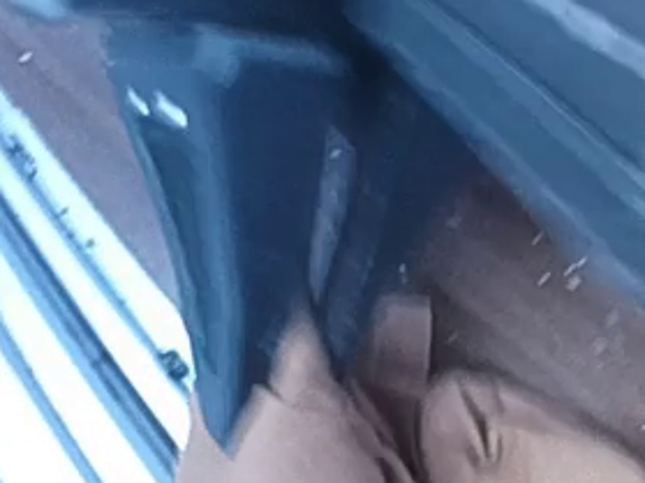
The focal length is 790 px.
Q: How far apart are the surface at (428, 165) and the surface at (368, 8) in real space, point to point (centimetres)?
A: 3.3 centimetres
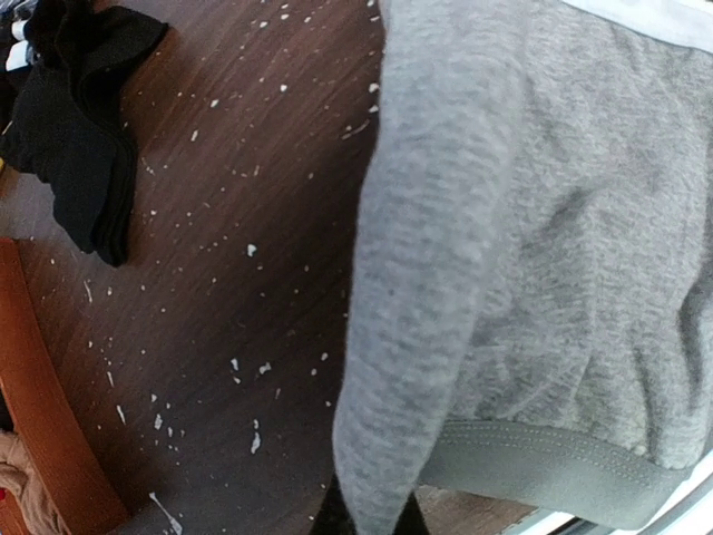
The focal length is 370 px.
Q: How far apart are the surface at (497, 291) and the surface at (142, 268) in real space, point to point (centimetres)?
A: 17.2 centimetres
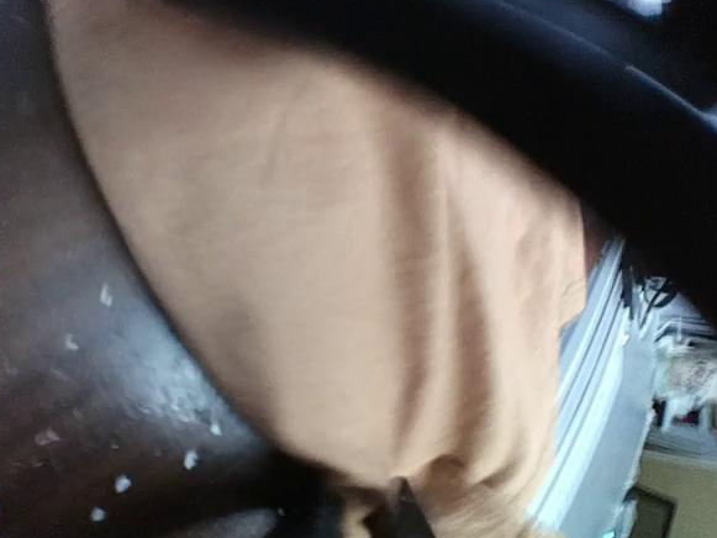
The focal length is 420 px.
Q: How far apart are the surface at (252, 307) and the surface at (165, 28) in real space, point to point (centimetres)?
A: 5.2 centimetres
